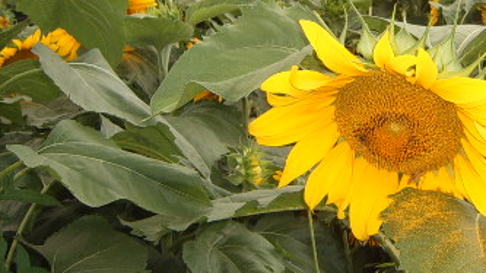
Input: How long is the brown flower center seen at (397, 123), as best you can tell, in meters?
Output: 0.112 m
